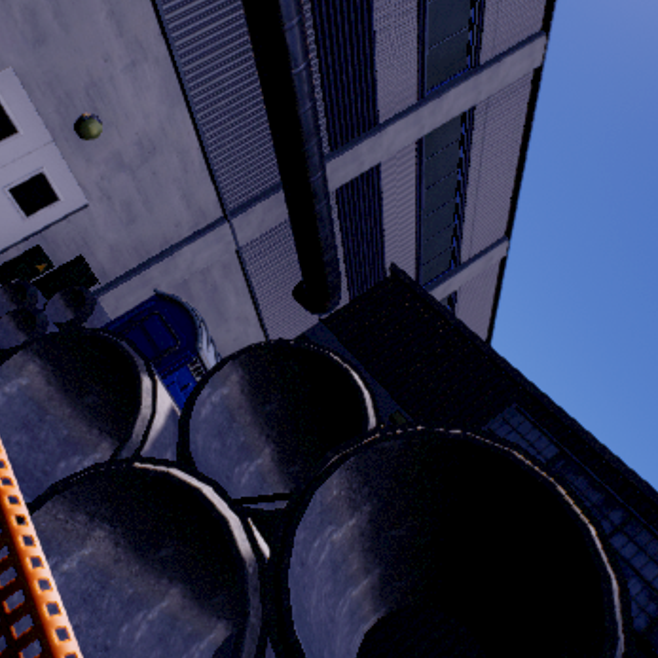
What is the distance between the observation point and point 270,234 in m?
14.9

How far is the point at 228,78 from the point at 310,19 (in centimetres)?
202

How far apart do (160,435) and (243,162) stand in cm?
852

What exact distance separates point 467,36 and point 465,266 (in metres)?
8.94

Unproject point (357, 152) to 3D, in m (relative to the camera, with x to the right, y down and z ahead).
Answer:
(0.64, -4.33, 14.61)

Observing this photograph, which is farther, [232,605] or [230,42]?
[230,42]

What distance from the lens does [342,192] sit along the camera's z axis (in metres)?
15.6

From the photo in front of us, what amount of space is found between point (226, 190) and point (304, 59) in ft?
12.2

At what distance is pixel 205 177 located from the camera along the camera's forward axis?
12.5m

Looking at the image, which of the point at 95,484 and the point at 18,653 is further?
the point at 95,484

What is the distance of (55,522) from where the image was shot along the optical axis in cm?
435

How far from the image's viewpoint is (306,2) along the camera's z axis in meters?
11.2

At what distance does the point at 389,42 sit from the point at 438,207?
22.1ft

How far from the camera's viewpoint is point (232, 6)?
408 inches

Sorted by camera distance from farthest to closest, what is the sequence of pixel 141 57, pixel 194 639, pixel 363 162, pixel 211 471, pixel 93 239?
pixel 363 162 > pixel 93 239 > pixel 141 57 > pixel 194 639 > pixel 211 471

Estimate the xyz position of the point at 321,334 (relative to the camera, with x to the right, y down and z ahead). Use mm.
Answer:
(-220, 81, 13440)

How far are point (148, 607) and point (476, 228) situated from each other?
57.8ft

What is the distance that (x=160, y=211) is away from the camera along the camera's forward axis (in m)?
12.3

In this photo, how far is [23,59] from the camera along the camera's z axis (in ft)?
28.8

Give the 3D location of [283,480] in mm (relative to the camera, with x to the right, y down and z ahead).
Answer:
(-735, 2279, 9396)

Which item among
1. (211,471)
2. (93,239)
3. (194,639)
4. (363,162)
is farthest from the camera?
(363,162)

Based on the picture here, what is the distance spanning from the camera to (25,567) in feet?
7.20

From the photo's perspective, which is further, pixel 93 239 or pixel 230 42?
pixel 93 239
